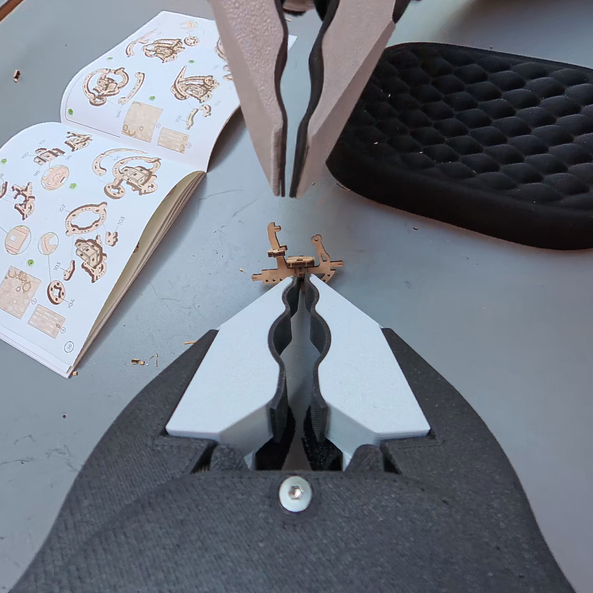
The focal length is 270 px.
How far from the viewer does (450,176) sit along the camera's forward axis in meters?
0.153

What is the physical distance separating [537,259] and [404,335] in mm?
87

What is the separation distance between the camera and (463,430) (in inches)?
2.46

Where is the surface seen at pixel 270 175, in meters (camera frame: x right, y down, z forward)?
(-0.011, -0.048, 0.112)

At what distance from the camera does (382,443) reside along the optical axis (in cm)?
6.2

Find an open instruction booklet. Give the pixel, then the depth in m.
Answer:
(83, 205), 0.180 m

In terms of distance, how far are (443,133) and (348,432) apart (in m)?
0.182

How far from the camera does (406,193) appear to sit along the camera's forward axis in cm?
16.1

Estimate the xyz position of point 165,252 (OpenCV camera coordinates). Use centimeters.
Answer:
(-8.4, -2.8, 18.0)

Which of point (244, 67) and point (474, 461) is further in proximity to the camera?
point (244, 67)

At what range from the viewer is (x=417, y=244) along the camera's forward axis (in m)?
0.162

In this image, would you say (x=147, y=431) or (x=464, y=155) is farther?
(x=464, y=155)

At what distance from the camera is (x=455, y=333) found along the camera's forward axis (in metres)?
0.142

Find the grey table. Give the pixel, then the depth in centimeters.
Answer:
[473, 329], 14.2 centimeters

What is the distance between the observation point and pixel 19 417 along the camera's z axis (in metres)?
0.154

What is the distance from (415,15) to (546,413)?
30.5cm

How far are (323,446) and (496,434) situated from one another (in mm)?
81

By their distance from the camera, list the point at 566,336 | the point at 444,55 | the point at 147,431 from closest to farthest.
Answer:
the point at 147,431, the point at 566,336, the point at 444,55

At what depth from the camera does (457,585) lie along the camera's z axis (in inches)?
1.52
